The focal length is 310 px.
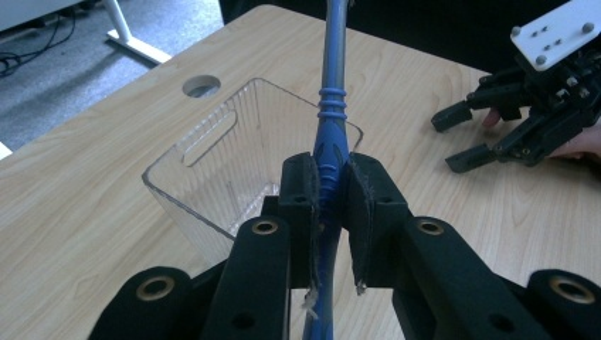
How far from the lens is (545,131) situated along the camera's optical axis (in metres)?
0.261

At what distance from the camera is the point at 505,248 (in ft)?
0.876

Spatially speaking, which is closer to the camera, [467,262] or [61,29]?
[467,262]

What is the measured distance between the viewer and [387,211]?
0.076m

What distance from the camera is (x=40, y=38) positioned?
5.276 ft

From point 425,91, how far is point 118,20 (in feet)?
5.236

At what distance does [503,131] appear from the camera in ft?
1.182

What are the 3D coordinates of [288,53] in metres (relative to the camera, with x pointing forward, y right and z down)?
(0.459, -0.018, -0.175)

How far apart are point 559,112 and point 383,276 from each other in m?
0.281

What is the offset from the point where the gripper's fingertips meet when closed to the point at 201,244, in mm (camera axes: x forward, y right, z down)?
(90, -75, 42)

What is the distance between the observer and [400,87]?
410 millimetres

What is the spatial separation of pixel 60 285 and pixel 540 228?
1.358 ft

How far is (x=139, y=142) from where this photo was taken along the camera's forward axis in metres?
0.339

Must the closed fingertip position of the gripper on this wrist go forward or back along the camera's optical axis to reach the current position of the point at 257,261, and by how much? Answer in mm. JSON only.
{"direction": "back", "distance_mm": 52}

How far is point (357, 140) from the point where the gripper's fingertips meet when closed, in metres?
0.101

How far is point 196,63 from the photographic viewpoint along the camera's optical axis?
0.437 meters

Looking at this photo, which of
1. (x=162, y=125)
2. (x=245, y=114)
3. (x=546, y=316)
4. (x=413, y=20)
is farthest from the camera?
(x=413, y=20)

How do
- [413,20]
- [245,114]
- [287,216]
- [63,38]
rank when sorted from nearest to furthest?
1. [287,216]
2. [245,114]
3. [413,20]
4. [63,38]

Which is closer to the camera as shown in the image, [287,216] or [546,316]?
[546,316]

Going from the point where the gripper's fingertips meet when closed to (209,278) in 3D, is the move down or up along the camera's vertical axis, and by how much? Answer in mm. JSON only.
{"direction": "down", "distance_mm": 16}

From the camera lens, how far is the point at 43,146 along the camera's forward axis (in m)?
0.334

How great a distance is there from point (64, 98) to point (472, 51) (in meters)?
1.660

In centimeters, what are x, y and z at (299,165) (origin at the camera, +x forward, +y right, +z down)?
(9.8, 0.0, -0.2)

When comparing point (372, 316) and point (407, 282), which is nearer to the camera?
point (407, 282)

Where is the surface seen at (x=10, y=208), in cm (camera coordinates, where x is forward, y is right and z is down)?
(28.3, -26.9, 3.6)

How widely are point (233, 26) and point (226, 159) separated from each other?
1.198 ft

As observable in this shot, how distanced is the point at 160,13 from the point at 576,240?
2.130 meters
